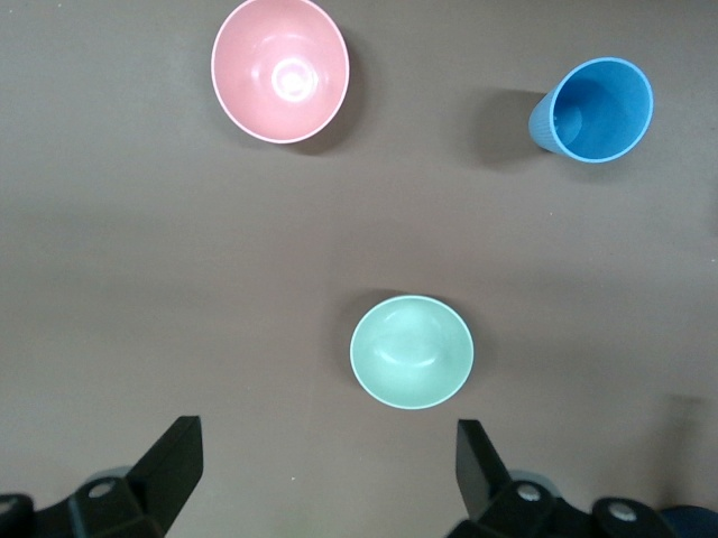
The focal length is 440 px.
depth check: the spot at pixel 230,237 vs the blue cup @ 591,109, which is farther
The spot at pixel 230,237
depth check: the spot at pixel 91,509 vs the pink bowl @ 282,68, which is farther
The pink bowl @ 282,68
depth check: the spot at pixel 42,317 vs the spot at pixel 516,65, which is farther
The spot at pixel 42,317
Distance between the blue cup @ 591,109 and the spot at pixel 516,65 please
3.5 inches
